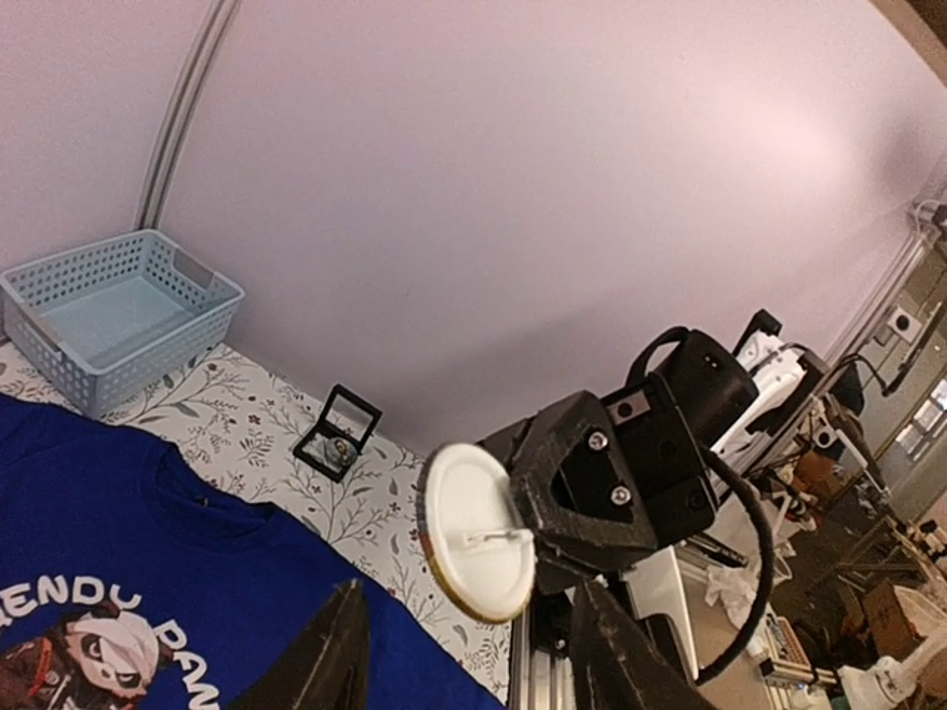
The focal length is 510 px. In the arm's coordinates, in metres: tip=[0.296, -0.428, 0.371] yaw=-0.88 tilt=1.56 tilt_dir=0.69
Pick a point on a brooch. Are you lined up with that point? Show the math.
Brooch: pixel (477, 530)
Going straight down, the gripper lands at: (470, 603)
Error right in the image ≈ -0.004 m
Error up in the image ≈ 0.015 m
Image right, in the arm's axes = (cos(yaw), sin(yaw)) = (cos(-0.88), sin(-0.88)) = (0.637, -0.771)
Image up, in the arm's axes = (-sin(yaw), cos(yaw)) = (0.771, 0.637)
Move = error right × image right + error up × image up = -0.004 × (0.637, -0.771) + 0.015 × (0.771, 0.637) = (0.009, 0.013) m
New position = tip + move = (0.296, -0.428) + (0.009, 0.013) = (0.305, -0.415) m
Distance to move = √(0.009² + 0.013²) = 0.016 m
Lined up (within 0.02 m)? 0.016 < 0.02, so yes
